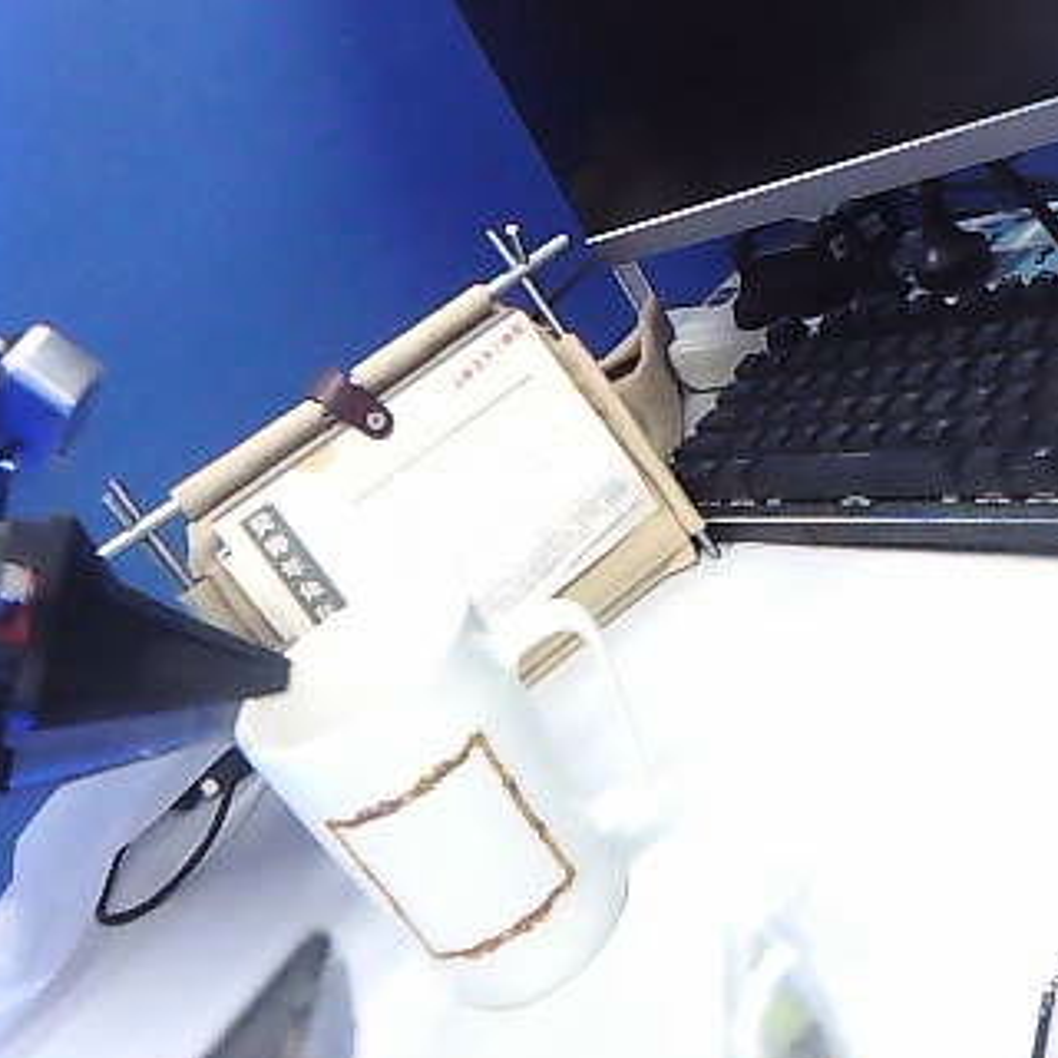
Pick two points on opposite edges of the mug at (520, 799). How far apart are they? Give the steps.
Actual size: about 13.5 cm
Opposite edges: (346, 612), (621, 907)
Size in pixels = sqrt((621 - 346)^2 + (907 - 612)^2) = 403 px
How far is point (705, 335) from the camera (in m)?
0.854
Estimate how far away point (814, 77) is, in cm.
58.3
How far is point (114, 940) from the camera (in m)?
0.656
